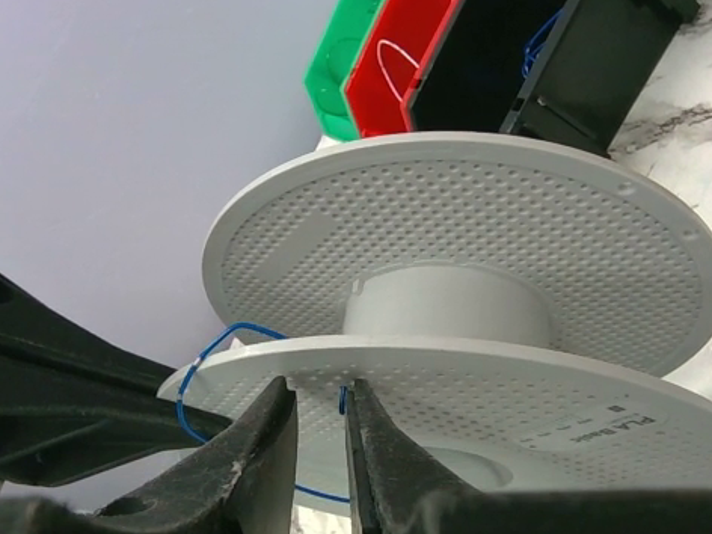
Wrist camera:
Taken left-right from the claw, the black bin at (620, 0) is located 0.15 m right.
The gripper's remaining advance to be level with the black bin is 0.24 m.
